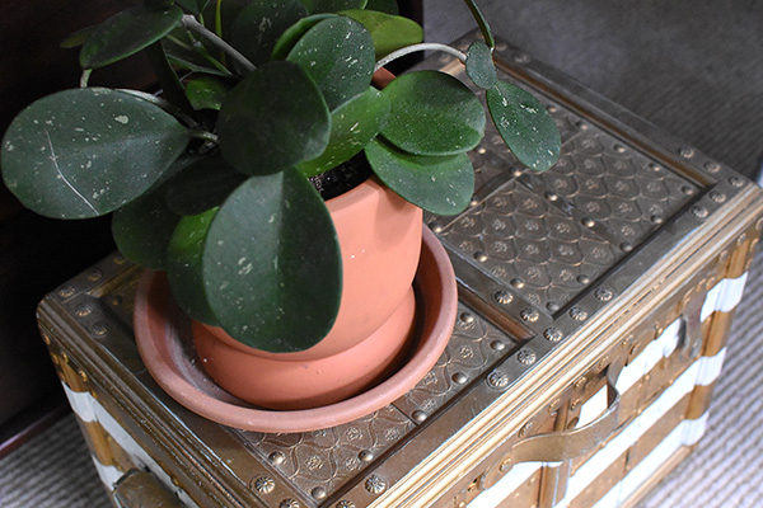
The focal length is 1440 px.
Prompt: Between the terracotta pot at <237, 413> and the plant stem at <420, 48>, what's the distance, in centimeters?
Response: approx. 25 cm

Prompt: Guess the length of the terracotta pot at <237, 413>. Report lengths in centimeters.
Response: approx. 20 cm

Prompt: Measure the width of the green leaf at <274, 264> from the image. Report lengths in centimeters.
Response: approx. 7 cm

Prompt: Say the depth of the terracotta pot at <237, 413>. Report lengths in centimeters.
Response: approx. 90 cm

